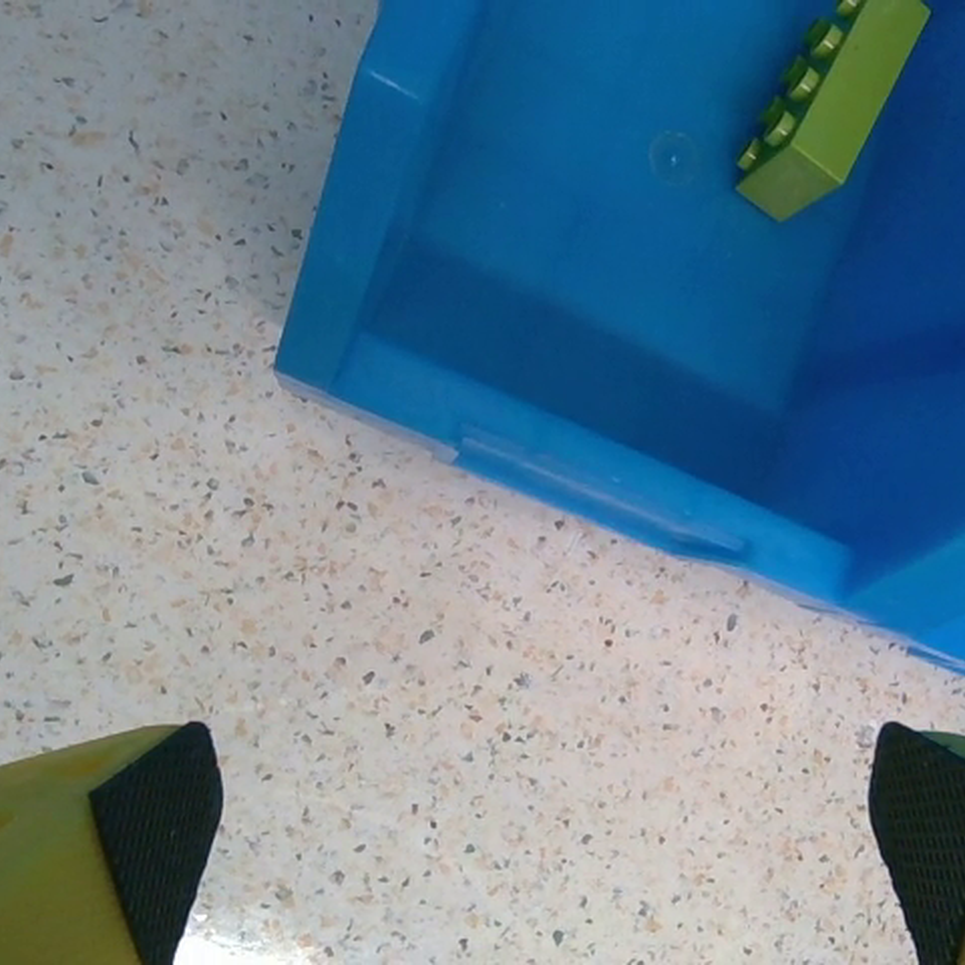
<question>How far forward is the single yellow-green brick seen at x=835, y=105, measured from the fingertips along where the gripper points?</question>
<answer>176 millimeters</answer>
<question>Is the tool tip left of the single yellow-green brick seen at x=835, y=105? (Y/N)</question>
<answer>Y</answer>
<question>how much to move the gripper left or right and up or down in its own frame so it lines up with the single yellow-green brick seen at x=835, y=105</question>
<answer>right: 80 millimeters; up: 68 millimeters</answer>
